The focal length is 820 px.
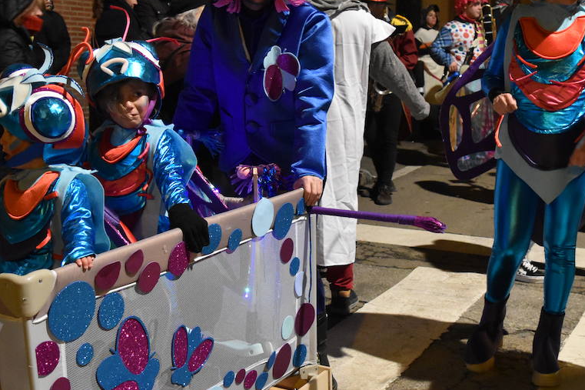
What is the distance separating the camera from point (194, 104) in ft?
12.1

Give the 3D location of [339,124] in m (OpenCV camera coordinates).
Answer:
(0.27, -0.40, 4.70)

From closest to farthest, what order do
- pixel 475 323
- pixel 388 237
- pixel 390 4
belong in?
1. pixel 475 323
2. pixel 388 237
3. pixel 390 4

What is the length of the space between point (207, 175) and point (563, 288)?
175 cm

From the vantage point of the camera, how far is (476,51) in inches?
380

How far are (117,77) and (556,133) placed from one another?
1.87m

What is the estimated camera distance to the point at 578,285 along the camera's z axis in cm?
543

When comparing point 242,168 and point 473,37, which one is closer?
point 242,168

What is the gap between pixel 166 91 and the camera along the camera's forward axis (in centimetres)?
508

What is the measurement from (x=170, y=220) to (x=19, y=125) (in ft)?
1.81

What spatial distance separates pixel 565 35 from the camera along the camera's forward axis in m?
3.47

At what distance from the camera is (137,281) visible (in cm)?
241

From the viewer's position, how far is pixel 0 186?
8.80ft

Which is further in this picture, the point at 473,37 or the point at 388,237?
the point at 473,37

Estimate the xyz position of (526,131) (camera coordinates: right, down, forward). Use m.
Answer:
(1.03, -0.28, 3.59)

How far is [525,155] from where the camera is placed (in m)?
3.59

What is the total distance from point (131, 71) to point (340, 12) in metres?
2.16

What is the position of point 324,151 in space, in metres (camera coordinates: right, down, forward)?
(0.14, -0.18, 3.50)

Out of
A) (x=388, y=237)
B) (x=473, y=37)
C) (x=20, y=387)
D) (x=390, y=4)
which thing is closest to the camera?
(x=20, y=387)

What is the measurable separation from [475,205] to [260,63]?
5152 mm

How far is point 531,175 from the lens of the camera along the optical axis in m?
3.57

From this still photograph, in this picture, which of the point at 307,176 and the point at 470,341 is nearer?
the point at 307,176

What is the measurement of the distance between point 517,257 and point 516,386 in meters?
0.64
